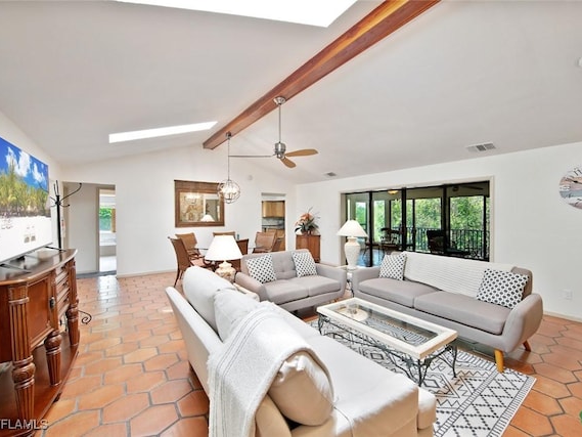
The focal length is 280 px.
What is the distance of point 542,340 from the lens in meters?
2.98

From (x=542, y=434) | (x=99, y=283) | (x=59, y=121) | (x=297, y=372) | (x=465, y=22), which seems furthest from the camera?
(x=99, y=283)

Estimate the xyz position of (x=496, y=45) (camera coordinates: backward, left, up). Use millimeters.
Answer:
(-2367, -1829, 1536)

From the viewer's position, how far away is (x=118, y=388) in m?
2.34

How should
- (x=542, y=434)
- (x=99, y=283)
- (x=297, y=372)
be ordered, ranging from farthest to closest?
(x=99, y=283) > (x=542, y=434) > (x=297, y=372)

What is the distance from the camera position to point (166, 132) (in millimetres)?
4819

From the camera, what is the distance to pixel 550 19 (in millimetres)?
2031

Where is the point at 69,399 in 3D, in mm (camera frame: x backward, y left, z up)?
(-2227, 1704, -1395)

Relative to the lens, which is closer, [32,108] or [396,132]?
[32,108]

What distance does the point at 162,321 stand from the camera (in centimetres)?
370

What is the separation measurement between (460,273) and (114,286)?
19.5 ft

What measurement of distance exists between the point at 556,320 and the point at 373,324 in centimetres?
294

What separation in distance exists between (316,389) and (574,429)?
202 centimetres

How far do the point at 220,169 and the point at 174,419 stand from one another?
20.3 ft

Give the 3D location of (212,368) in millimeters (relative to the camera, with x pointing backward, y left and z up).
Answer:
(-1356, 376, -724)

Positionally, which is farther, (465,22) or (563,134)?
(563,134)

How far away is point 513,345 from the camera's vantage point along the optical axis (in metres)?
2.33

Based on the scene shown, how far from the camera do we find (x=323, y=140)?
5298 millimetres

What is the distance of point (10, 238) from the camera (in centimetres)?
201

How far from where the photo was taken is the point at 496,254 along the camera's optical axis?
4257 mm

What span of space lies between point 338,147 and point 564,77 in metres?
3.35

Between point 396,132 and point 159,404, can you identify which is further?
point 396,132

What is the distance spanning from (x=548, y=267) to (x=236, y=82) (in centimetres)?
481
